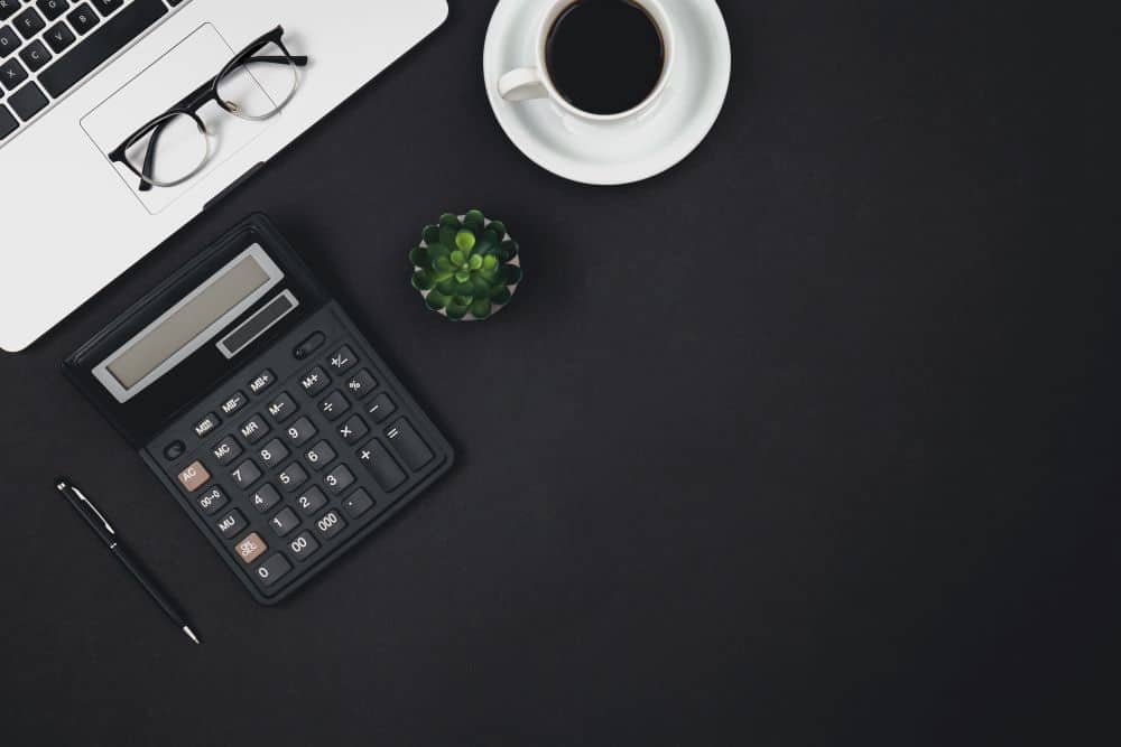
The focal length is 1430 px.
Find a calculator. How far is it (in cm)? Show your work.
Pixel: (263, 409)
Edges: (156, 291), (368, 533)
Apparent size = √((368 - 156)² + (533 - 291)²) = 322 px
True size ≈ 20.5 cm
Depth = focal length · true size / apparent size = 1430 · 20.5 / 322 = 91.0 cm
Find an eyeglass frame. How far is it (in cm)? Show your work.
Pixel: (201, 102)
Edges: (127, 167), (286, 48)
Apparent size = √((286 - 127)² + (167 - 48)²) = 199 px
True size ≈ 12.5 cm
Depth = focal length · true size / apparent size = 1430 · 12.5 / 199 = 89.8 cm
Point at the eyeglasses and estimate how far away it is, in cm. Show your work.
Pixel: (232, 93)
Edges: (133, 171), (290, 55)
Apparent size = √((290 - 133)² + (171 - 55)²) = 195 px
True size ≈ 12.4 cm
Depth = focal length · true size / apparent size = 1430 · 12.4 / 195 = 90.9 cm
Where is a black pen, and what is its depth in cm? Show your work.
Pixel: (121, 552)
Edges: (59, 477), (197, 642)
Apparent size = √((197 - 59)² + (642 - 477)²) = 215 px
True size ≈ 14.0 cm
Depth = focal length · true size / apparent size = 1430 · 14.0 / 215 = 93.1 cm
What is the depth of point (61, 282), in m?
0.91
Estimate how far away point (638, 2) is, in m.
0.86
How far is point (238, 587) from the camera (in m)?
0.94
